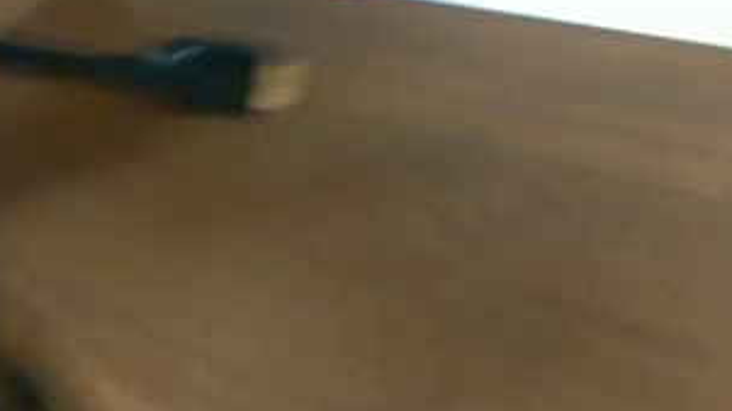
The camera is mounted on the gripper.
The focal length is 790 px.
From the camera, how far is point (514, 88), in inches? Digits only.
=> 24.8
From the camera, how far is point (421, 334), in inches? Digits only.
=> 19.7
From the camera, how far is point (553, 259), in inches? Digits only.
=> 19.8
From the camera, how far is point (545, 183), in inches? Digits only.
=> 21.7
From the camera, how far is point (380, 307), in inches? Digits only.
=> 20.8
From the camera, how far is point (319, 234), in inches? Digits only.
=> 23.4
